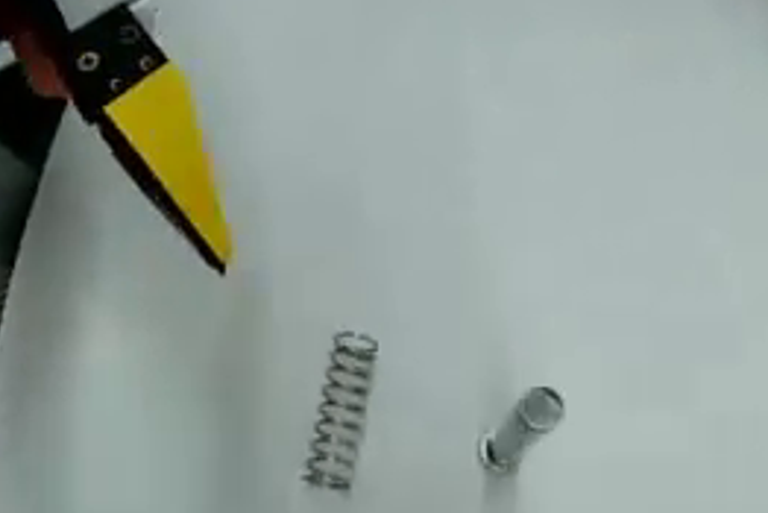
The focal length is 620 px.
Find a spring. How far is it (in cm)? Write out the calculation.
Location: (329, 464)
Edges: (325, 488), (360, 334)
Size in pixels = √((360 - 325)² + (488 - 334)²) = 158 px
Physical size ≈ 5.6 cm
Depth = focal length × physical size / size in pixels = 620 × 5.6 / 158 = 22.0 cm
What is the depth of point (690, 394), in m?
0.214
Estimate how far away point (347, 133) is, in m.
0.262
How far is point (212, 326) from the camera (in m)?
0.223
